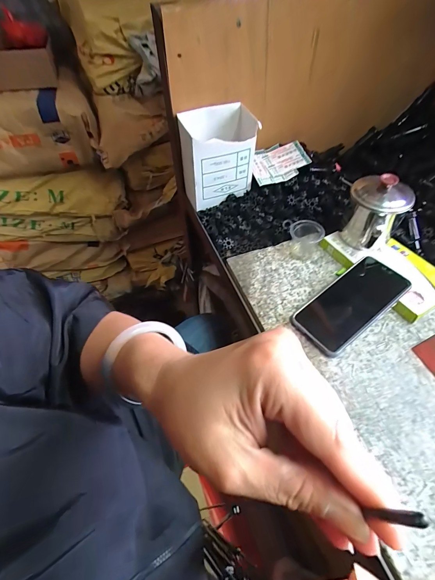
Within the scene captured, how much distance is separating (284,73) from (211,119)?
0.152m

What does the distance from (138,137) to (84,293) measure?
74.7 centimetres

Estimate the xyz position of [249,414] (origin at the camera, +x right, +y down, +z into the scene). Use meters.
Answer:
(0.013, 0.052, 0.121)

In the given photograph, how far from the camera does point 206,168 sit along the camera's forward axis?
1.631 feet

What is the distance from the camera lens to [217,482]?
119mm

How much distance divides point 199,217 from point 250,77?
0.812 feet

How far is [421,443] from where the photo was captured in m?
0.304

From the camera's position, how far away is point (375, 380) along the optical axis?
0.347 metres

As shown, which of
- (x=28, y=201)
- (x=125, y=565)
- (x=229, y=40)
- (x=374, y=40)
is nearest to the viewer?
(x=125, y=565)

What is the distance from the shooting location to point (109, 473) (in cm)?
24.1

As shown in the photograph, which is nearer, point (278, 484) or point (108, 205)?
point (278, 484)

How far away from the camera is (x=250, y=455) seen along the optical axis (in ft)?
0.397

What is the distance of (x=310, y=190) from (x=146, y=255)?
0.921 m

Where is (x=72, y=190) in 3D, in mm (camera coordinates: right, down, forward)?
(-475, -327, 953)

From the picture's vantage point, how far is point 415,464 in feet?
0.961

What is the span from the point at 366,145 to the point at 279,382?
2.452ft

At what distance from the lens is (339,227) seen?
48.2 centimetres

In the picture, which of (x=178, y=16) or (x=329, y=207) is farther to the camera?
(x=329, y=207)

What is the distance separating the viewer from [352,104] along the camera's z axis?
612 mm

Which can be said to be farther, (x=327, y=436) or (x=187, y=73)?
(x=187, y=73)

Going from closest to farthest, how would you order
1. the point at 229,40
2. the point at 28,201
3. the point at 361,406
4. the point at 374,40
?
1. the point at 361,406
2. the point at 229,40
3. the point at 374,40
4. the point at 28,201

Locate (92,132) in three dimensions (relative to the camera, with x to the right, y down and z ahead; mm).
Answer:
(-352, -444, 819)

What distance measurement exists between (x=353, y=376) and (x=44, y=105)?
911mm
